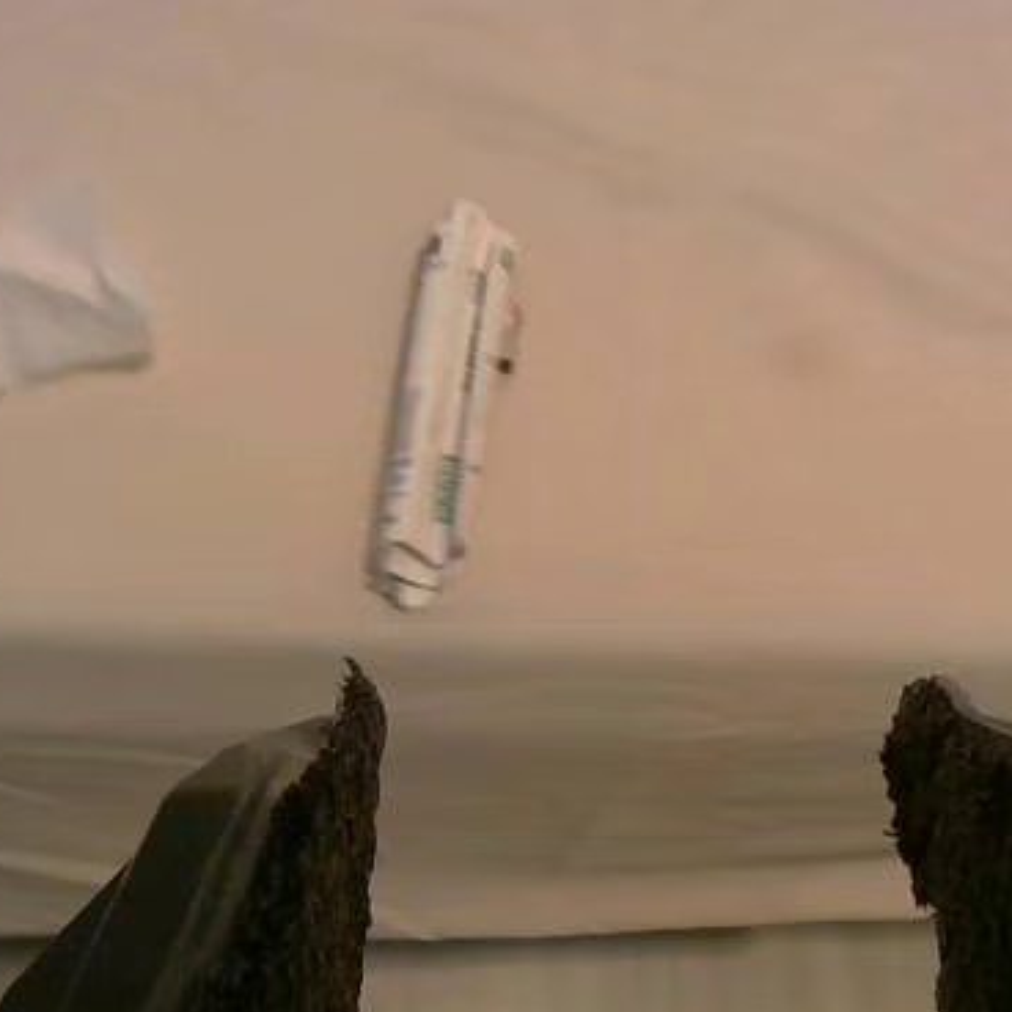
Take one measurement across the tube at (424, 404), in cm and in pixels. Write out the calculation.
Physical span ≈ 3.1 cm
Opposite edges: (390, 399), (488, 416)
Span in pixels = √((488 − 390)² + (416 − 399)²) = 99 px
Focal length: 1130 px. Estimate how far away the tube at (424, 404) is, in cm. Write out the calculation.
Distance = focal length × physical span / span in pixels = 1130 × 3.1 / 99 = 35.4 cm
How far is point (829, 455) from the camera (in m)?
0.385
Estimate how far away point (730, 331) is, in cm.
39.9
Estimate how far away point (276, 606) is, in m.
0.326
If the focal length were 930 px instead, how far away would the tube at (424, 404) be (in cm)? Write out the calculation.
Distance = focal length × physical span / span in pixels = 930 × 3.1 / 99 = 29.1 cm
